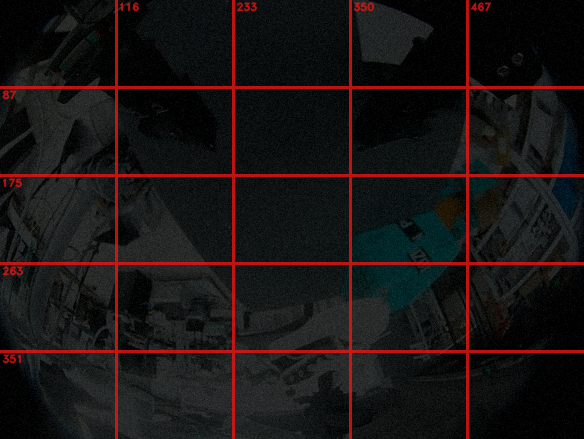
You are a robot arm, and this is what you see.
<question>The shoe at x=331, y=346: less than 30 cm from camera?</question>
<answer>yep</answer>
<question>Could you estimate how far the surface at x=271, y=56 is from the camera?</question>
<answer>From the lens, the surface at x=271, y=56 is about 18.7 cm away.</answer>
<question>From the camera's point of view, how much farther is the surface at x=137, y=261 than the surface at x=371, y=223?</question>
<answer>With the surface at x=371, y=223 set to zero depth, the surface at x=137, y=261 sits at 107.5 cm.</answer>
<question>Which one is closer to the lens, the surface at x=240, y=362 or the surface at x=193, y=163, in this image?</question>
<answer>The surface at x=240, y=362 and the surface at x=193, y=163 differ in depth, and the closer of them is the surface at x=193, y=163.</answer>
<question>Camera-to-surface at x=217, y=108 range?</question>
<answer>From where the picture was taken, the surface at x=217, y=108 is about 22.5 cm away.</answer>
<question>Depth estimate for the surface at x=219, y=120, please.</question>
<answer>From where the picture was taken, the surface at x=219, y=120 is about 23.8 cm away.</answer>
